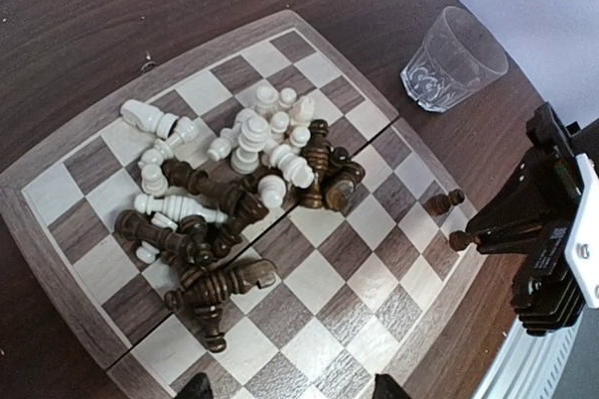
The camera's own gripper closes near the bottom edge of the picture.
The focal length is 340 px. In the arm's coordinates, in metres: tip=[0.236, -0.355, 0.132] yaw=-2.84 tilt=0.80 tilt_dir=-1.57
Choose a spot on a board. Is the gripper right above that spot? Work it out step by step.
Board: pixel (373, 282)
Where the gripper would land: (244, 361)
Error right in the picture ~ 0.085 m
Error up in the picture ~ 0.050 m
Picture right, in the arm's axes = (cos(yaw), sin(yaw)) = (cos(-2.84), sin(-2.84)) = (-0.955, -0.297)
Picture up, in the arm's axes = (-sin(yaw), cos(yaw)) = (0.297, -0.955)
Move = error right * picture right + error up * picture up = 0.085 * (-0.955, -0.297) + 0.050 * (0.297, -0.955) = (-0.066, -0.073) m
Target = tip + move = (0.236, -0.355) + (-0.066, -0.073) = (0.170, -0.428) m
Length of the move = sqrt((-0.066)**2 + (-0.073)**2) = 0.098 m
Lined up (within 0.02 m)? 0.098 >= 0.02, so no
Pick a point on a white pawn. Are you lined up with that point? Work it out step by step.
White pawn: pixel (145, 116)
Where the gripper would land: (244, 361)
Error right in the picture ~ -0.073 m
Error up in the picture ~ 0.139 m
Picture right, in the arm's axes = (cos(yaw), sin(yaw)) = (cos(-2.84), sin(-2.84)) = (-0.955, -0.297)
Picture up, in the arm's axes = (-sin(yaw), cos(yaw)) = (0.297, -0.955)
Move = error right * picture right + error up * picture up = -0.073 * (-0.955, -0.297) + 0.139 * (0.297, -0.955) = (0.111, -0.111) m
Target = tip + move = (0.236, -0.355) + (0.111, -0.111) = (0.347, -0.466) m
Length of the move = sqrt(0.111**2 + (-0.111)**2) = 0.157 m
Lined up (within 0.02 m)? 0.157 >= 0.02, so no
